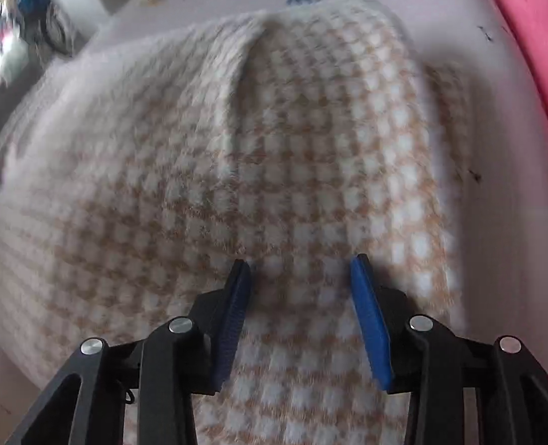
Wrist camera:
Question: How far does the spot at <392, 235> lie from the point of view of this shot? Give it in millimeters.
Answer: 114 millimeters

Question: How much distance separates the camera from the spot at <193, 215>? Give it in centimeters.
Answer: 13.1 centimeters

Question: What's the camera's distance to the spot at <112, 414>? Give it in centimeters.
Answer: 6.0 centimeters

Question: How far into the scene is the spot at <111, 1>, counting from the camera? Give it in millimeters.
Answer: 1097 millimeters

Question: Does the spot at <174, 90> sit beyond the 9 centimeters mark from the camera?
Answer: Yes

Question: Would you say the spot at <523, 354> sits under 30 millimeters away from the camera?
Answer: No

